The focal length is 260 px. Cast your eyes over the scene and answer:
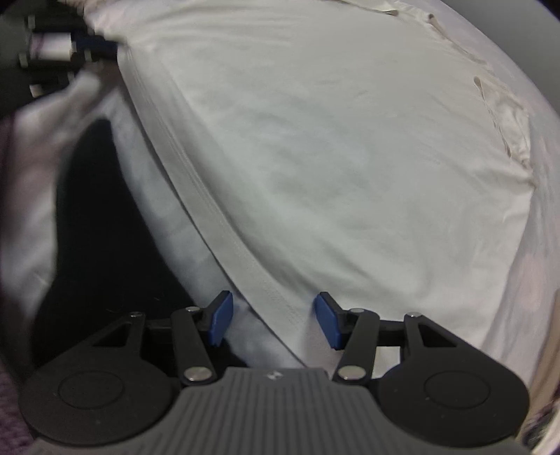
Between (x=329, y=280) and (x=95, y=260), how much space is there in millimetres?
148

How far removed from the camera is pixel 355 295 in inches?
6.14

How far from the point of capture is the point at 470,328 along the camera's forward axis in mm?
160

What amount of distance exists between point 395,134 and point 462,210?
0.302 feet

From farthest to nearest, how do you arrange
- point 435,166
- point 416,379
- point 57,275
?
1. point 435,166
2. point 57,275
3. point 416,379

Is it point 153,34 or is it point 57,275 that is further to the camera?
point 153,34

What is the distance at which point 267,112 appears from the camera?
19.0cm

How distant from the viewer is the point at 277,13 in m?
0.257

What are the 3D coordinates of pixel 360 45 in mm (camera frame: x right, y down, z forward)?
(106, -239, 252)

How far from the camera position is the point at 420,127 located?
215 mm

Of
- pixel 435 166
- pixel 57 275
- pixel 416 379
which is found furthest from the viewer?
pixel 435 166

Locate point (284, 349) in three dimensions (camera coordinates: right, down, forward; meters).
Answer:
(0.005, 0.065, 0.142)

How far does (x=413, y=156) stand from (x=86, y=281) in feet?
0.875

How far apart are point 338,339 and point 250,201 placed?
0.102 metres

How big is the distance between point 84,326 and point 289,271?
134 mm

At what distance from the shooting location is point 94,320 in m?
0.126

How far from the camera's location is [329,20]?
26.8cm

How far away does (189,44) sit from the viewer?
21.3 cm

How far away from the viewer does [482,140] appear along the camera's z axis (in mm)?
237

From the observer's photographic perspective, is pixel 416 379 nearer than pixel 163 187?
Yes

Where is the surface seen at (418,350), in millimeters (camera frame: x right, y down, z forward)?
(40, 32, 62)

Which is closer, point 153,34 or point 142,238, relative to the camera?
point 142,238

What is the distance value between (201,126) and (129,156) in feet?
0.190
